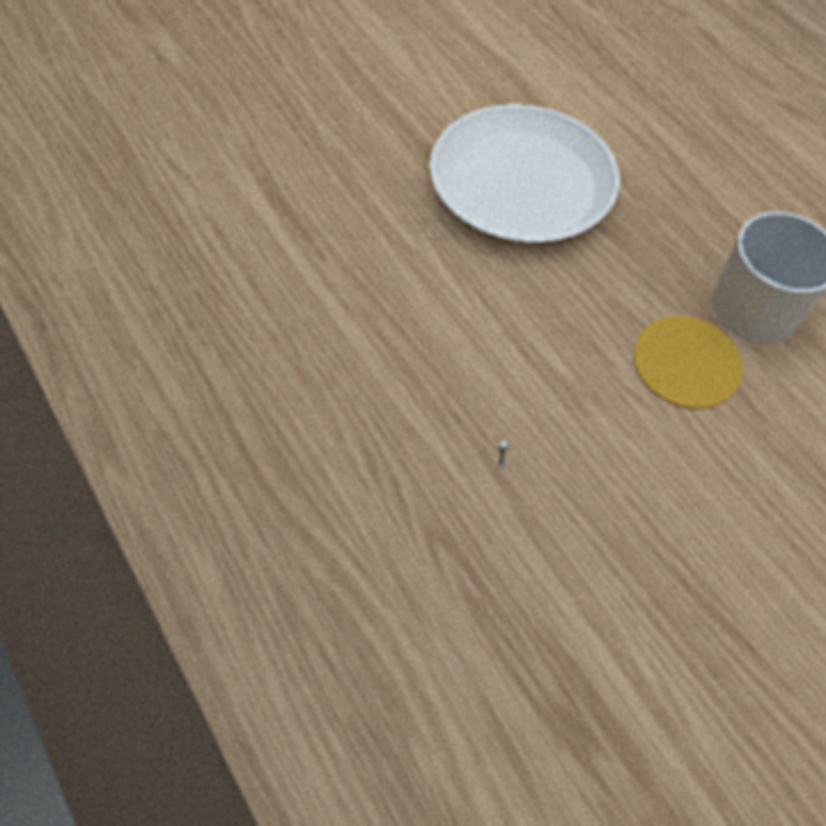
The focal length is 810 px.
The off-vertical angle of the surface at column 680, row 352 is 90°.
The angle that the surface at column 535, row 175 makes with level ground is 0°.
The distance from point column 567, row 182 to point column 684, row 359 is 24.4 cm.
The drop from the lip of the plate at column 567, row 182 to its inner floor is 1.9 cm.
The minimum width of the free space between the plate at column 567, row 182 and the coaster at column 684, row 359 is 11.7 cm.
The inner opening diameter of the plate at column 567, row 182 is 19.0 cm.
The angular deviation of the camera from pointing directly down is 30°.
